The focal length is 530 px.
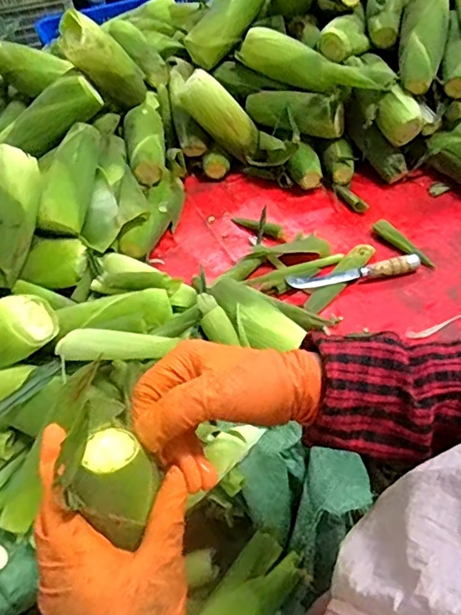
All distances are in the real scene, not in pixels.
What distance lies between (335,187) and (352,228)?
9.9 cm

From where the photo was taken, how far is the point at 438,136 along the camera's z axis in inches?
34.09

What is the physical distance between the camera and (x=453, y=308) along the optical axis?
74.0 centimetres

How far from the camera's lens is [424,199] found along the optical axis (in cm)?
88.0

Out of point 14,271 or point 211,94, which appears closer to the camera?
point 14,271

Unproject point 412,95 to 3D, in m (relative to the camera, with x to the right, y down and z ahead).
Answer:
(0.307, -0.357, 0.845)

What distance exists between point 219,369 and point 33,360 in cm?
43.2

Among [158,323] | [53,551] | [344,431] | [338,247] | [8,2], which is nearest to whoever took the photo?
[53,551]

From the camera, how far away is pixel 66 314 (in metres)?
0.70

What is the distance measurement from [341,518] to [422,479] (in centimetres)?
35.6

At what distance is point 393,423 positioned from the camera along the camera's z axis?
370 mm

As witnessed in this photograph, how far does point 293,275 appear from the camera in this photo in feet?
2.56

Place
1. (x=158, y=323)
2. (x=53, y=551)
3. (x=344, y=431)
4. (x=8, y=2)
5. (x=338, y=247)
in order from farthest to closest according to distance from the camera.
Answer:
(x=8, y=2) → (x=338, y=247) → (x=158, y=323) → (x=344, y=431) → (x=53, y=551)

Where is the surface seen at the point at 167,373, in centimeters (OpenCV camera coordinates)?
(-4.1, 4.3, 36.2)

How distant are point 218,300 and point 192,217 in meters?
0.25

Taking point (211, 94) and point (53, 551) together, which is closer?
point (53, 551)

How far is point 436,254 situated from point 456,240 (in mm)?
52

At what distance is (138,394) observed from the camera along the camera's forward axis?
36.1cm

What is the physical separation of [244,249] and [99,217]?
0.23 m

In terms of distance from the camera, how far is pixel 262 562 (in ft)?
2.07

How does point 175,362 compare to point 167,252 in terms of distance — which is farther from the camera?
point 167,252

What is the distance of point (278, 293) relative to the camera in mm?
778

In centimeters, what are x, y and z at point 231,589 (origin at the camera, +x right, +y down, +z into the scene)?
(0.3, 31.4, 62.4)
